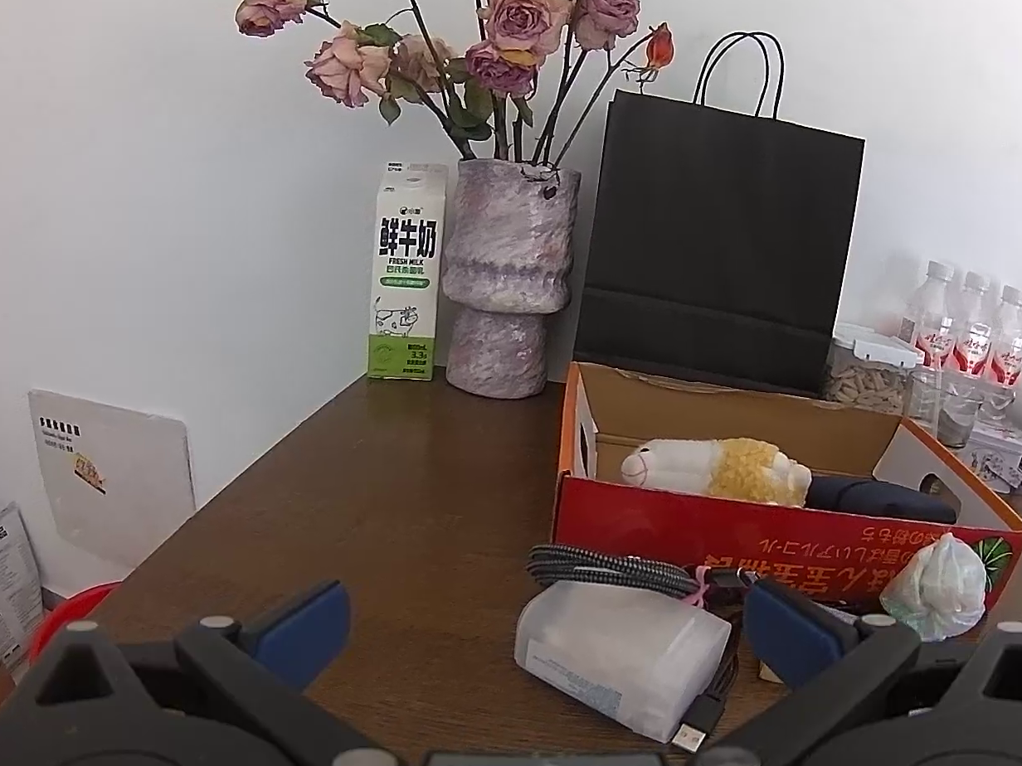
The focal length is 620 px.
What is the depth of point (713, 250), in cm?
55.9
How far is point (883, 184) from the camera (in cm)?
60.2
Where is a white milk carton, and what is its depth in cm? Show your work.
Pixel: (406, 283)
Endpoints: (372, 269), (439, 274)
Size in pixels = sqrt((439 - 372)^2 + (274 - 269)^2) = 67 px
Physical size ≈ 6.9 cm
Distance from the camera = focal length * physical size / size in pixels = 620 * 6.9 / 67 = 63.9 cm
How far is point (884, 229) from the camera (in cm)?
62.1
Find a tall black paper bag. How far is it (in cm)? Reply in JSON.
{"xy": [724, 242], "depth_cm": 55.5}
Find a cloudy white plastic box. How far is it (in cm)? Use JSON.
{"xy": [620, 656], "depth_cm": 24.5}
